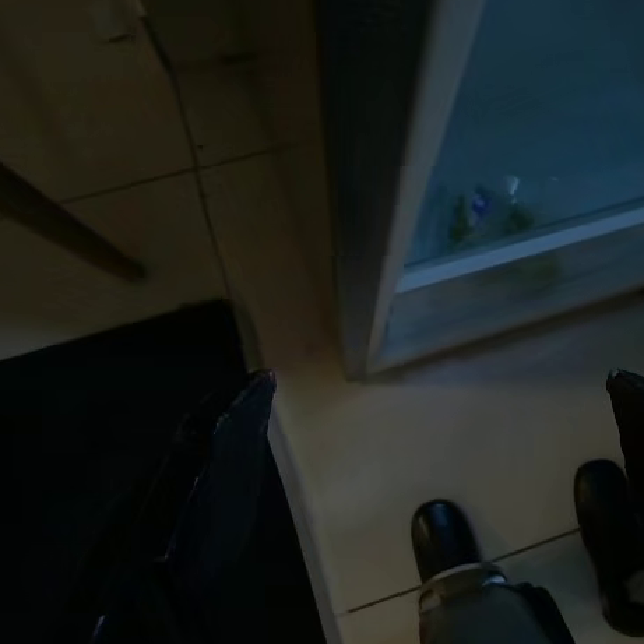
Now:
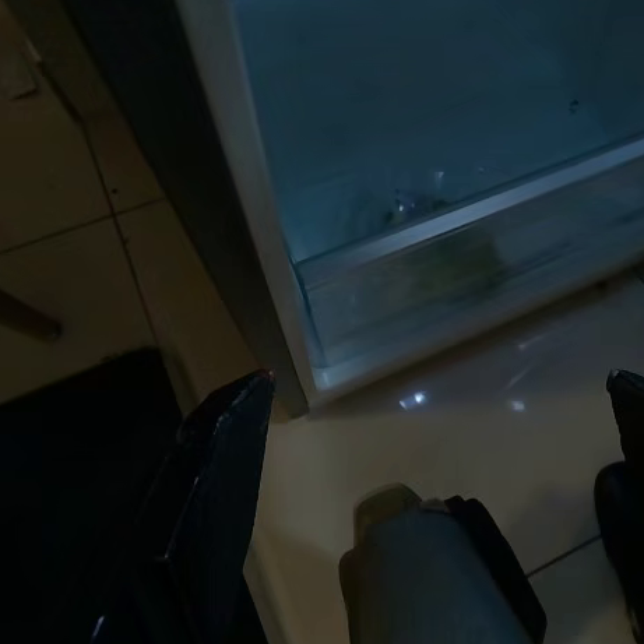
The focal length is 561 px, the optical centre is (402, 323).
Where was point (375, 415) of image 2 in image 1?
[420, 387]
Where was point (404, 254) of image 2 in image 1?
[485, 271]
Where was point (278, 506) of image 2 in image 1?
[326, 457]
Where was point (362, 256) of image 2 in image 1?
[450, 271]
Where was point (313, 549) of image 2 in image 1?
[353, 498]
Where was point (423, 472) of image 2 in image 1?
[458, 444]
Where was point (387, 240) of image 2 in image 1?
[473, 259]
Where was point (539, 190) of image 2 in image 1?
[614, 226]
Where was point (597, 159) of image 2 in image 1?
out of view
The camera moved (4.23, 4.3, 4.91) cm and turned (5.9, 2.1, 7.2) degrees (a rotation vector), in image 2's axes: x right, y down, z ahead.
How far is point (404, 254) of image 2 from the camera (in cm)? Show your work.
In image 1: (485, 271)
Lens distortion: small
With the camera's turn undone = (485, 271) rotated by (-5.9, -2.1, -7.2) degrees = (460, 320)
Parallax in y = 320 − 254 = 66 px
Pixels from centre = 320 − 323 = -3 px
Depth = (focal length × move down − pixels from centre × move ahead) / parallax = (561 × 4.3 − (-3) × 4.91) / 66 = (2412.3 − (-14.73)) / 66 = 2427.03 / 66 = 36.8 cm
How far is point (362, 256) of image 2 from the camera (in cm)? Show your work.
In image 1: (450, 271)
Lens distortion: small
With the camera's turn undone = (450, 271) rotated by (-5.9, -2.1, -7.2) degrees = (426, 325)
Parallax in y = 325 − 256 = 69 px
Pixels from centre = 325 − 323 = 2 px
Depth = (focal length × move down − pixels from centre × move ahead) / parallax = (561 × 4.3 − 2 × 4.91) / 69 = (2412.3 − 9.82) / 69 = 2402.48 / 69 = 34.8 cm
